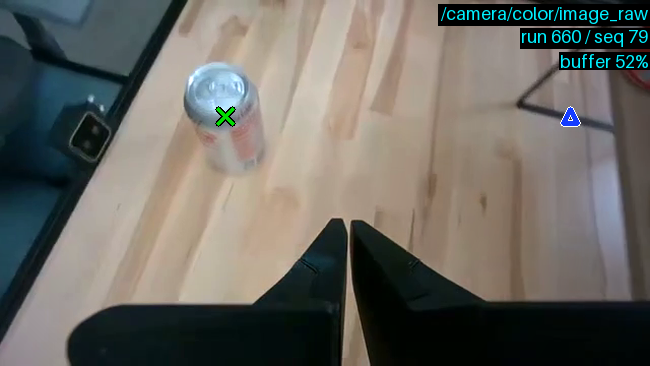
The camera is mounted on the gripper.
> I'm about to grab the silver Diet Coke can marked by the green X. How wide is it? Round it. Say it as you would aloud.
Six centimetres.
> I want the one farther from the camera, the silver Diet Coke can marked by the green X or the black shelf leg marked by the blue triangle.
The black shelf leg.
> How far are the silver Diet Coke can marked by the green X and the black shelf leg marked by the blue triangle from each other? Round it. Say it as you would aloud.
Forty-six centimetres.
